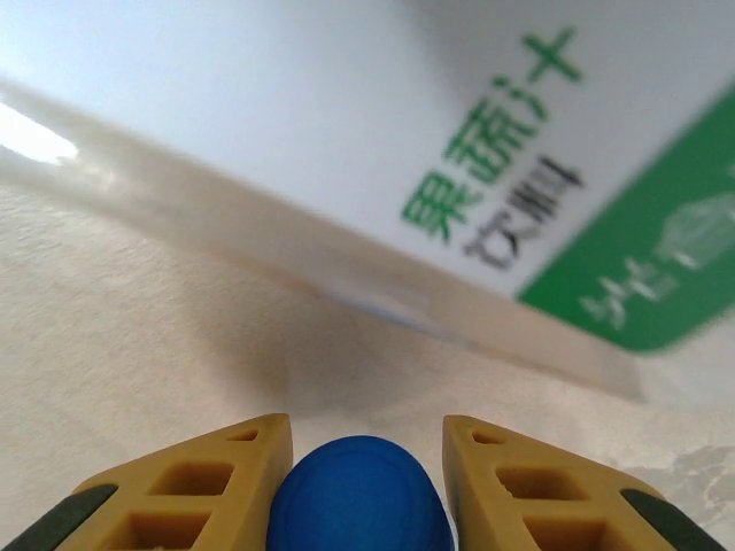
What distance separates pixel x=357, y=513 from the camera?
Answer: 7.2 cm
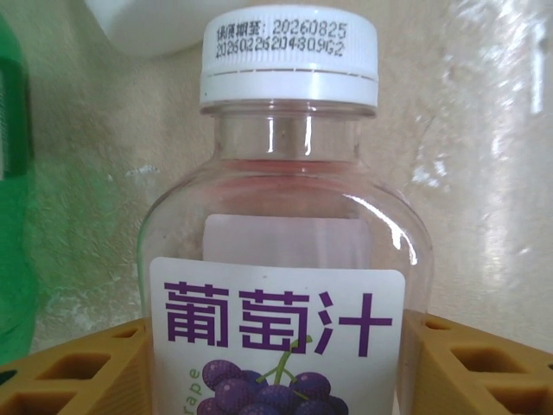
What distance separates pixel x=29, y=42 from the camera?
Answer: 11.0 cm
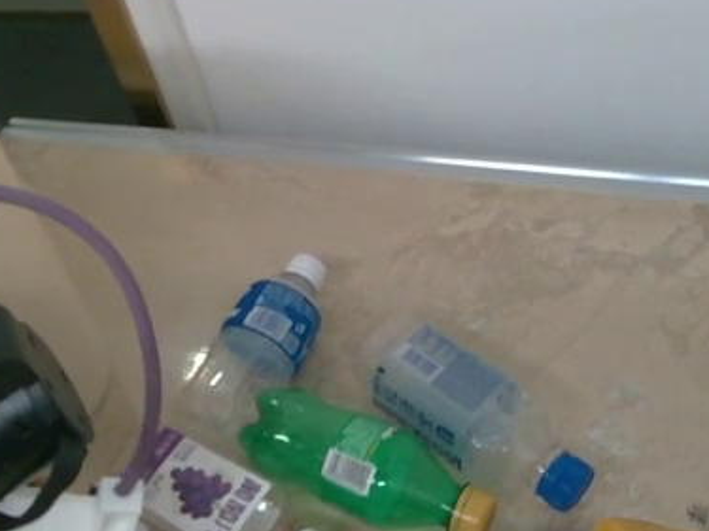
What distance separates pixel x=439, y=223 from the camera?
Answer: 64.6 cm
